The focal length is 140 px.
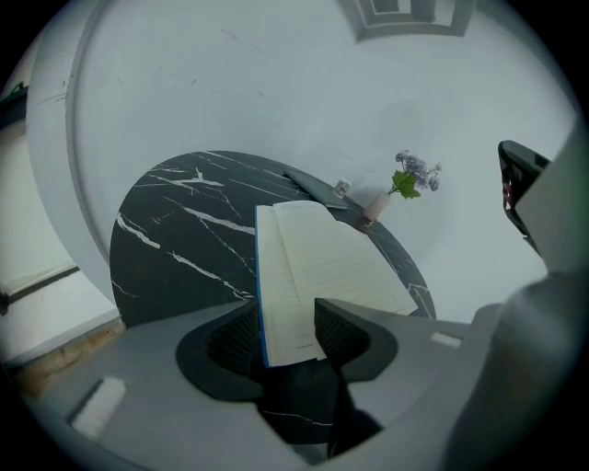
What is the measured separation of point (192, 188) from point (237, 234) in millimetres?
125

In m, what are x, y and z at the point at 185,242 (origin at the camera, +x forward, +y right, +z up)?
(0.119, -0.108, -0.009)

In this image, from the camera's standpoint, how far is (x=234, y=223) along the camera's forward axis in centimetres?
17.3

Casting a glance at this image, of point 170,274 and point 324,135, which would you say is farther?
point 324,135

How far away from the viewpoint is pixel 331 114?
0.599m

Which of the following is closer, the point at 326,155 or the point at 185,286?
the point at 185,286

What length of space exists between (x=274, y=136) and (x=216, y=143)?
0.281 m

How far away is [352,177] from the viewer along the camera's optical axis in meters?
0.649

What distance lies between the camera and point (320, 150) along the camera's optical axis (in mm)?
696

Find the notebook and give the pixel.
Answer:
(323, 263)

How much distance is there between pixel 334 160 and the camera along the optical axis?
674mm

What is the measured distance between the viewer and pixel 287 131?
0.594 meters

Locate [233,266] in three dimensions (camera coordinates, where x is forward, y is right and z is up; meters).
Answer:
(0.127, -0.058, -0.032)

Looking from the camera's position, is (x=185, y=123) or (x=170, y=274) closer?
(x=170, y=274)

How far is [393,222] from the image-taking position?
0.582 meters

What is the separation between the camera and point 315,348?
0.347 ft

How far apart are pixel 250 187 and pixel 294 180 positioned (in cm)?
21.1

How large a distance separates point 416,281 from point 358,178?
0.533 m
